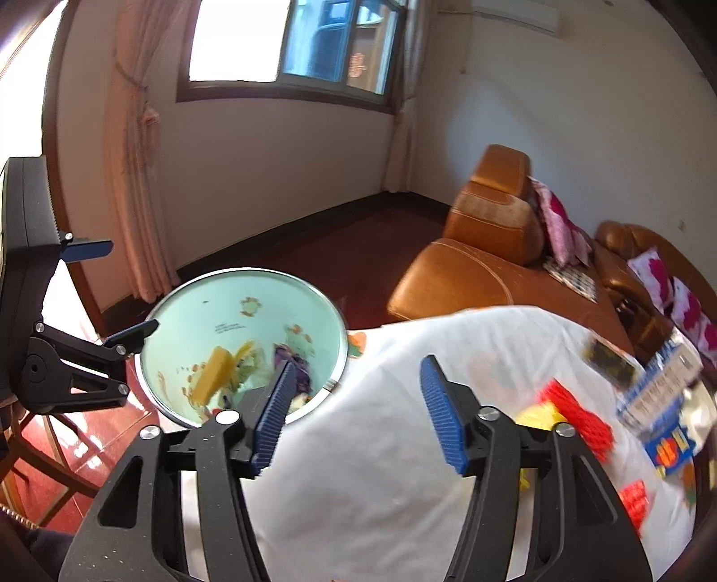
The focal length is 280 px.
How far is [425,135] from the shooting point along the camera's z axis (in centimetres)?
222.9

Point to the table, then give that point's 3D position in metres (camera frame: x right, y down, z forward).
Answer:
[381,447], at (0.018, 0.103, 0.164)

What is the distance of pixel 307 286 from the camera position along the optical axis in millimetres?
321

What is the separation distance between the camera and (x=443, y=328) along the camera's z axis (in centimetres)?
27.7

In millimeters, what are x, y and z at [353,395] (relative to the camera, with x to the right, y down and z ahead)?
(-1, 75, 194)

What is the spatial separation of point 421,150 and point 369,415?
2.65 metres

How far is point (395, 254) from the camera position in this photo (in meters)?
1.76

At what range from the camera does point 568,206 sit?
1.83m

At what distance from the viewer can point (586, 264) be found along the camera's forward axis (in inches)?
50.33

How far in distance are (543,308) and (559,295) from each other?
0.643 ft

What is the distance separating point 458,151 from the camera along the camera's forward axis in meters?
2.16

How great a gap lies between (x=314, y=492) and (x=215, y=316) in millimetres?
279

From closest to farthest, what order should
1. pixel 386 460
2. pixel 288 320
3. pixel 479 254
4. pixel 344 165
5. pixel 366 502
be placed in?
1. pixel 366 502
2. pixel 386 460
3. pixel 288 320
4. pixel 479 254
5. pixel 344 165

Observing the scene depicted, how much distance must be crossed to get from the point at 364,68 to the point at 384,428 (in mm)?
2348

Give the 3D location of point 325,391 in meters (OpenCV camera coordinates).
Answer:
(-0.023, 0.079, 0.214)

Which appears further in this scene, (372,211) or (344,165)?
(372,211)

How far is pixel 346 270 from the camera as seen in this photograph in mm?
1513

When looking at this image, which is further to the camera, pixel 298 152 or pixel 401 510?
pixel 298 152
